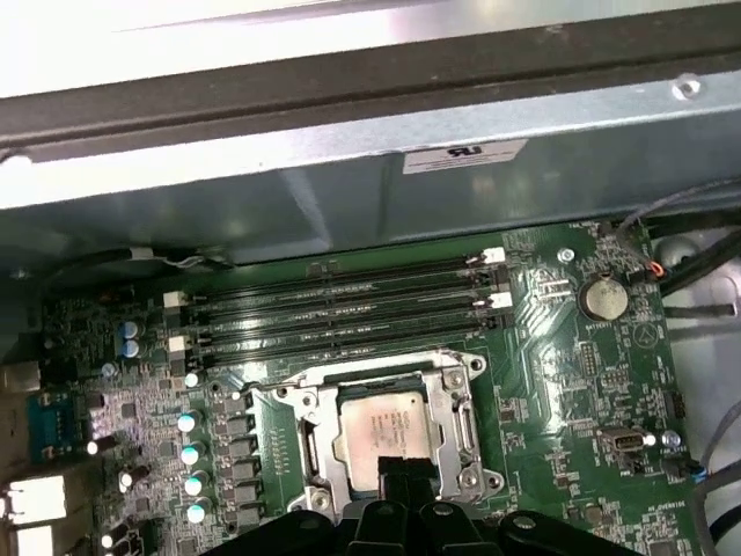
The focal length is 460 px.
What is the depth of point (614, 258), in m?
0.23
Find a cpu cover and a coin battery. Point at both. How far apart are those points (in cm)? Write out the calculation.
Cpu cover: pixel (457, 394), depth ≈ 21.5 cm
Coin battery: pixel (603, 298), depth ≈ 21.8 cm
Gap in the image plane ≈ 8.4 cm
Depth gap = 21.8 − 21.5 = 0.3 cm
Straight-line distance = √(gap in the image plane² + depth gap²) = √(8.4² + 0.3²) = 8.4 cm
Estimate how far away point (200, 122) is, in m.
0.08
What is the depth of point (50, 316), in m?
0.22
